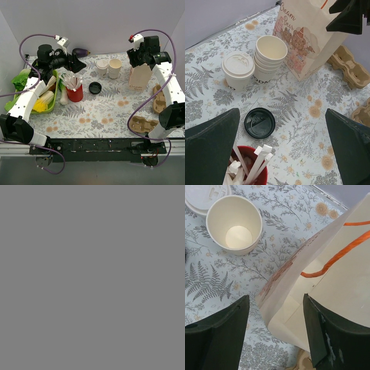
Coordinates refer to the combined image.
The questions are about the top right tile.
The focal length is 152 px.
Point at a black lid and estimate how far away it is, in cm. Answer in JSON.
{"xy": [259, 122], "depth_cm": 45.6}
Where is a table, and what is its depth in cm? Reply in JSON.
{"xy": [291, 127], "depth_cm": 49.7}
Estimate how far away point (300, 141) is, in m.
0.486
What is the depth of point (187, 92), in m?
0.451
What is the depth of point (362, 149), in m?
0.082
